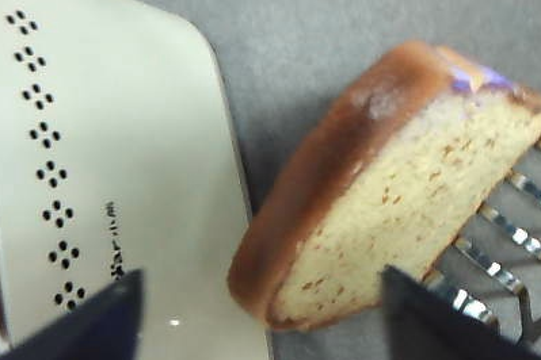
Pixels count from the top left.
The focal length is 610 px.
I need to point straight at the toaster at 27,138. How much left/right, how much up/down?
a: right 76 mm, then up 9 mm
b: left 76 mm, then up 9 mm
b
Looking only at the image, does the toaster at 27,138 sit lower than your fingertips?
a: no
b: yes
a
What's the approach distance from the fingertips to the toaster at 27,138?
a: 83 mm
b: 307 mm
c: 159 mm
a
